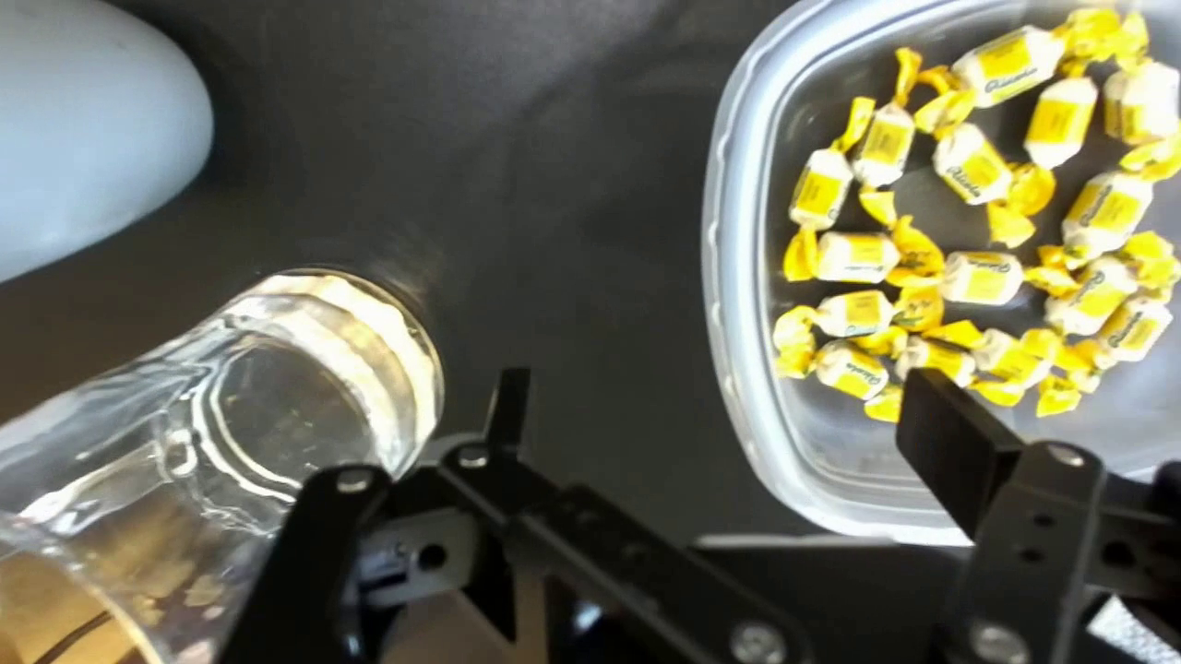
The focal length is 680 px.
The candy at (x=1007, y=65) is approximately 17 mm in width.
